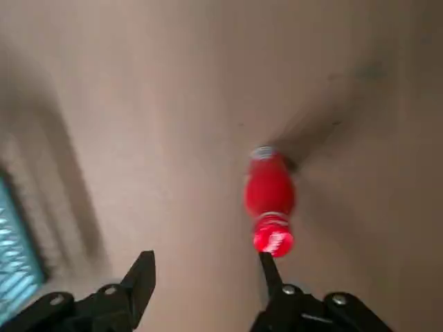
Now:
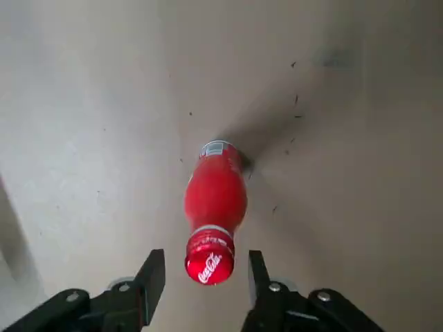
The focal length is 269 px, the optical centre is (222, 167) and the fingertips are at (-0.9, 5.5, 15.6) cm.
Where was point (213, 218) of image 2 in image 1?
[271, 207]
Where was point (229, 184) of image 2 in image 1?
[281, 180]
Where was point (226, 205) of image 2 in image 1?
[282, 198]
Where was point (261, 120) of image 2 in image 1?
[304, 128]
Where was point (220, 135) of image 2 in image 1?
[268, 142]
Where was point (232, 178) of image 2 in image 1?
[283, 175]
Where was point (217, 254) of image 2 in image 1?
[278, 233]
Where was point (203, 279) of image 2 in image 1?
[269, 252]
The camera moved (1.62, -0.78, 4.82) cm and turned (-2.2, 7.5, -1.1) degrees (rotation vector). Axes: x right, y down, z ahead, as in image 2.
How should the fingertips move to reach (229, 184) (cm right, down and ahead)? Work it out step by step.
Same point in image 1: (281, 180)
Lens distortion: small
Without the rotation = (281, 180) rotated by (2.2, -7.5, 1.1) degrees = (245, 170)
Disparity in x = 245 - 229 = 16 px
Pixels from centre = 245 - 222 = 23 px
Depth = (focal length * move right - pixels from centre * move ahead) / disparity = (269 * 1.62 - 23 * 4.82) / 16 = (435.78 - 110.86) / 16 = 324.92 / 16 = 20.3 cm
Right of the camera = (x - centre x) * depth / focal length = (229 - 222) * 20.3 / 269 = 0.5 cm
Down from the camera = (y - centre y) * depth / focal length = (184 - 167) * 20.3 / 269 = 1.3 cm
From the fingertips = (right, down, depth) - fingertips = (0.5, 1.3, 20.3) - (-0.9, 5.5, 15.6) = (1.4, -4.2, 4.7) cm
If I closed now, would that point be between the fingertips? no
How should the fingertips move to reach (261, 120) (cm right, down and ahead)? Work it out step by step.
Same point in image 1: (304, 128)
Lens distortion: small
Without the rotation = (304, 128) rotated by (2.2, -7.5, 1.1) degrees = (268, 120)
Disparity in x = 268 - 261 = 7 px, too small to triangulate
Depth by eye ≈ 30.1 cm
Right of the camera = (x - centre x) * depth / focal length = (261 - 222) * 30.1 / 269 = 4.4 cm
Down from the camera = (y - centre y) * depth / focal length = (120 - 167) * 30.1 / 269 = -5.3 cm
From the fingertips = (right, down, depth) - fingertips = (4.4, -5.3, 30.1) - (-0.9, 5.5, 15.6) = (5.3, -10.8, 14.5) cm
If I closed now, would that point be between the fingertips? no
